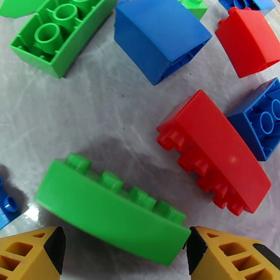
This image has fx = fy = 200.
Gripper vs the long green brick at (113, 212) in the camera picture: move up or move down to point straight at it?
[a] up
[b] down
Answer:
a
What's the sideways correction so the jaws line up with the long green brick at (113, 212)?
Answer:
7 millimeters to the left
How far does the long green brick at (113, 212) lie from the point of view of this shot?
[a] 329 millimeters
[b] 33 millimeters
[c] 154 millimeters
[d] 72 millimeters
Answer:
d
